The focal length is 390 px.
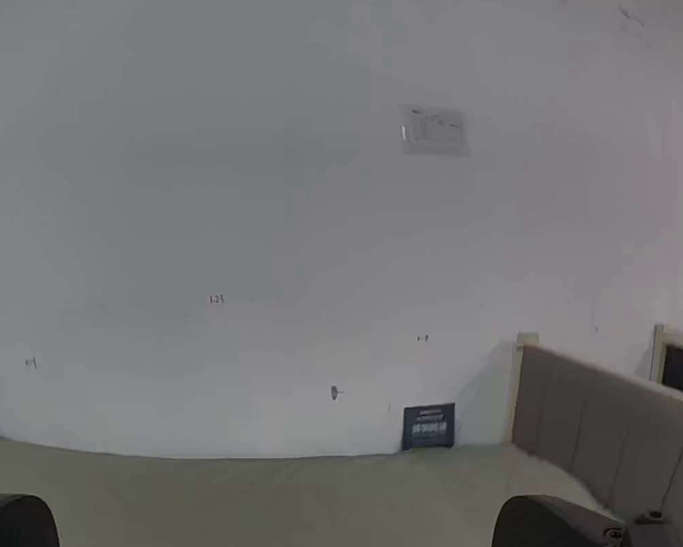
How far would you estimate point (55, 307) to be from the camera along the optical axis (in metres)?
0.957

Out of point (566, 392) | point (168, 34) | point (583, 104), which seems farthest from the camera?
point (583, 104)

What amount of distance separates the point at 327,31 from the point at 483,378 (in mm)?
1189

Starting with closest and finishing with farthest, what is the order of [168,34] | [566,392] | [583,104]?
[566,392], [168,34], [583,104]

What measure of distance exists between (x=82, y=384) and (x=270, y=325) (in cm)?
62.1

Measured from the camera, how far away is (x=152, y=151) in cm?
100.7

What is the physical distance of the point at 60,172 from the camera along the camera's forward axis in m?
0.957

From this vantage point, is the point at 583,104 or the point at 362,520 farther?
the point at 583,104

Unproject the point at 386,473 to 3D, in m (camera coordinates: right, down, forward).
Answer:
(0.133, 0.530, 0.956)

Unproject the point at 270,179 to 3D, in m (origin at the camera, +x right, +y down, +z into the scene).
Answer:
(-0.195, -0.267, 1.065)

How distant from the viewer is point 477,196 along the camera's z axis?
1164 mm

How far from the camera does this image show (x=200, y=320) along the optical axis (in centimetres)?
103.8

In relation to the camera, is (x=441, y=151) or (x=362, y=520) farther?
(x=441, y=151)

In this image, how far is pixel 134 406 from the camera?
99.9 centimetres

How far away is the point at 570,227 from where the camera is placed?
1.220 m

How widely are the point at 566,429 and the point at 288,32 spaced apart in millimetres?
1365

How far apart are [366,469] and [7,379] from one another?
1182mm

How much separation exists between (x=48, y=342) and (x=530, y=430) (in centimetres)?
148.7

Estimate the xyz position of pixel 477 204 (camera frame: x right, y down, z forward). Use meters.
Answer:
(0.422, -0.216, 1.164)

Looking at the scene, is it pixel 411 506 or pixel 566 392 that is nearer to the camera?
pixel 411 506

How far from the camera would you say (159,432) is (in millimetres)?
1010

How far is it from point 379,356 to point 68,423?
39.49 inches

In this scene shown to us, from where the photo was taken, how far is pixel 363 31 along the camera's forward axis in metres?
1.096
